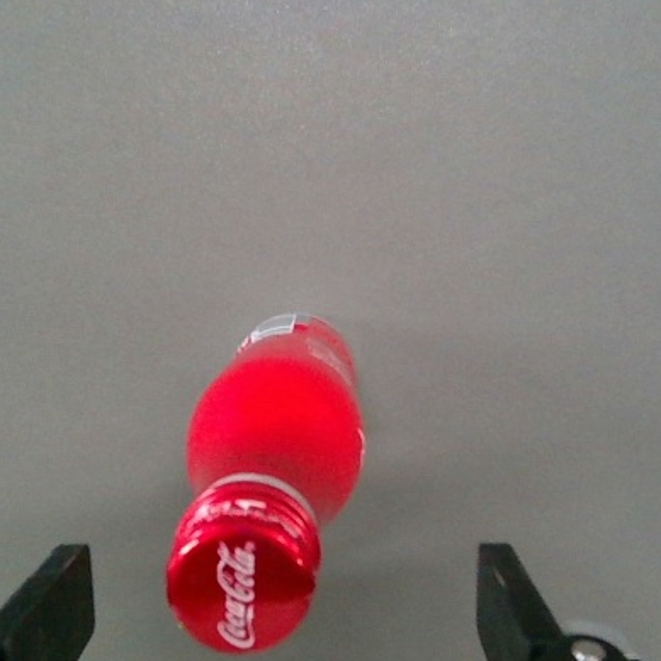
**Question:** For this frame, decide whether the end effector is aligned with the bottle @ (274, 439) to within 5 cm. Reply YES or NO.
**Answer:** YES

